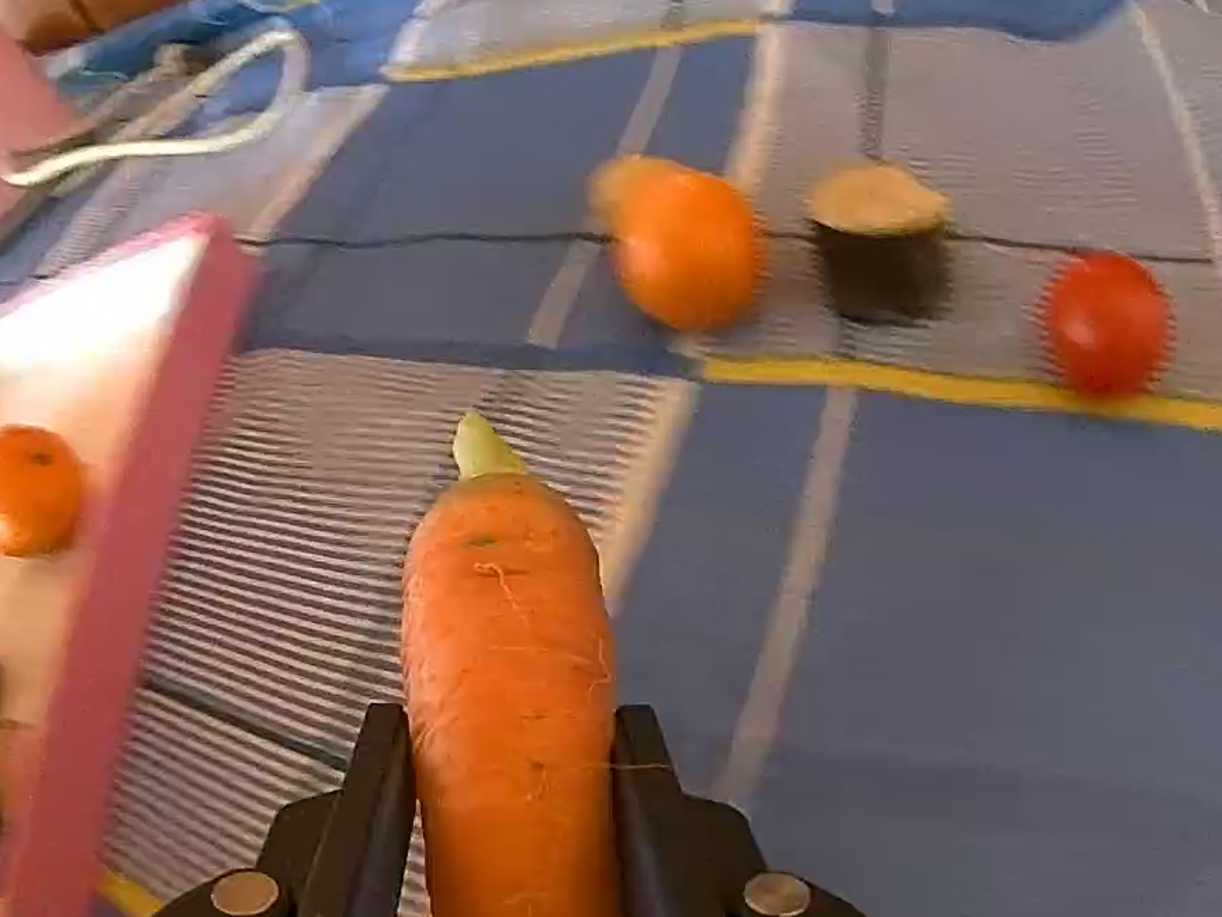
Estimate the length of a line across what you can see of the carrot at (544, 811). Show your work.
Physical span ~ 2.4 cm
Opposite edges: (420, 830), (614, 801)
Apparent span = sqrt((614 - 420)**2 + (830 - 801)**2) = 196 px
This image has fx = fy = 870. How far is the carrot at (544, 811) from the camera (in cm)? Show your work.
Depth = focal length * physical span / apparent span = 870 * 2.4 / 196 = 10.7 cm
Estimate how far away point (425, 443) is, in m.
0.21
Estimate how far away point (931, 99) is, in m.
0.21
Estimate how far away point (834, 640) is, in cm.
14.2
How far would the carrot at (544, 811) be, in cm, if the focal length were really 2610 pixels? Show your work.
Depth = focal length * physical span / apparent span = 2610 * 2.4 / 196 = 32.0 cm
